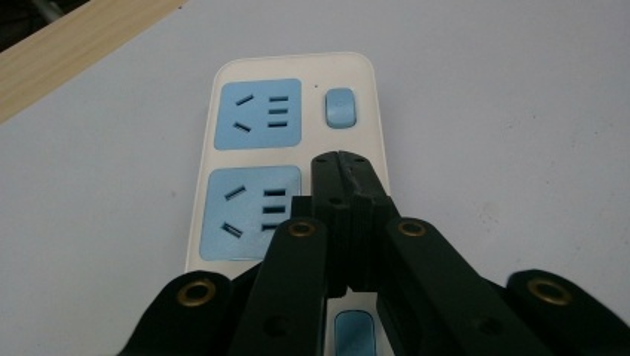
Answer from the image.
Question: What's the depth to the power strip located at [287, 159] (millimeters)?
Answer: approx. 121 mm

Question: Measure the straight-line distance from point [28, 249] to the power strip located at [287, 159]. Measure in millimeters.
Answer: approx. 127 mm

Question: Quick one: point [272, 275] or point [517, 224], which is farther out from the camera?
Answer: point [517, 224]

Question: Is distance camera to point [464, 123] smaller than 300 mm? Yes or no?
Answer: yes

